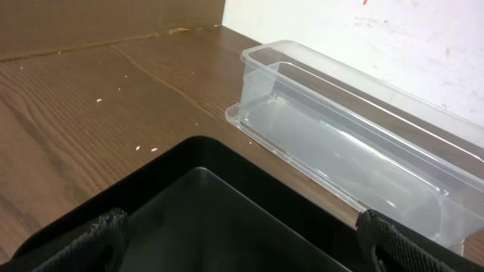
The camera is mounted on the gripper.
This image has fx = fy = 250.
Compute the depth of the black tray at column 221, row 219 in camera coordinates. (in centimeters) Roughly is fine. Answer: 24 cm
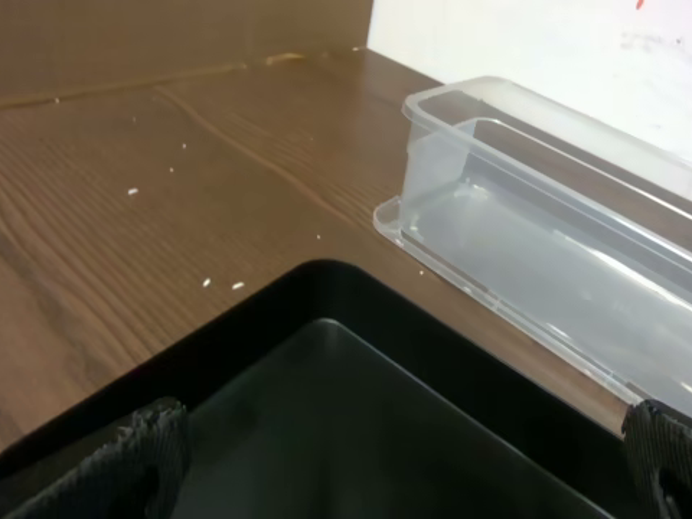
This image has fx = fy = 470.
Compute the depth of the black tray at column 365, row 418 in camera coordinates. (in centimeters) Roughly is fine. Answer: 24 cm
